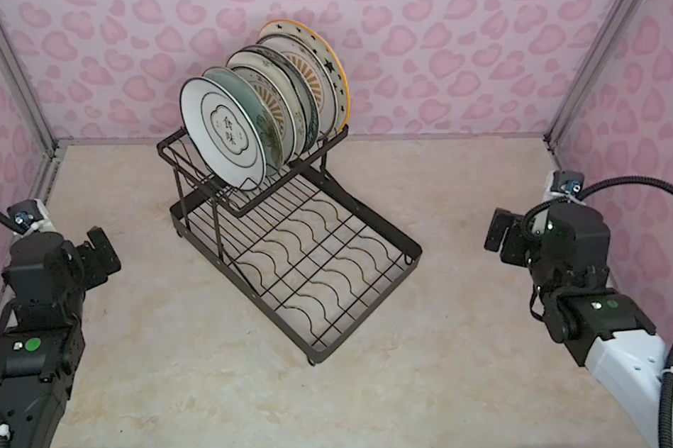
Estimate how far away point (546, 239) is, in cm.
62.6
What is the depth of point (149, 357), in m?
0.915
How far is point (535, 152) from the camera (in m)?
1.214
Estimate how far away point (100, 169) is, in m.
1.197
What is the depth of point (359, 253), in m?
1.023
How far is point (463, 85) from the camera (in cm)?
115.4
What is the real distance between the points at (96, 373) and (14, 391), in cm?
40.7
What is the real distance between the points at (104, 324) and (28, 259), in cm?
42.5
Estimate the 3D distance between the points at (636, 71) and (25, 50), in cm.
119.2
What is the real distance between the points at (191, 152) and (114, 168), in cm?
37.0
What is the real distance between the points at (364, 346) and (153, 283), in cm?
40.1
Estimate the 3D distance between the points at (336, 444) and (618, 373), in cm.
43.8
